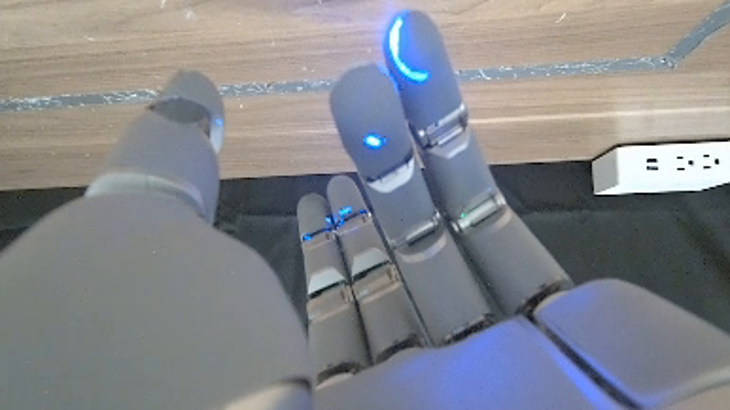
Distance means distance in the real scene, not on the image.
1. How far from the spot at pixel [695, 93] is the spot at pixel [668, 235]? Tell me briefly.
They're about 0.251 m apart.
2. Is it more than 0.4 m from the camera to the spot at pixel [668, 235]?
Yes.
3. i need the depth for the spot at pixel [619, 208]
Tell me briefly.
I'd estimate 0.557 m.
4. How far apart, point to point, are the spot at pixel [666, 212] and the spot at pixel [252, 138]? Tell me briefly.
Best guess: 0.536 m.
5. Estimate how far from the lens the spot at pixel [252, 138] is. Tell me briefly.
It's roughly 0.443 m from the lens.
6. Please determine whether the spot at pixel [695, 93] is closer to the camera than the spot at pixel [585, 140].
Yes.
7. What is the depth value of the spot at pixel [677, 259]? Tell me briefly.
The camera is 0.538 m from the spot at pixel [677, 259].
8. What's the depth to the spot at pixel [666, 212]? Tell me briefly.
I'd estimate 0.550 m.
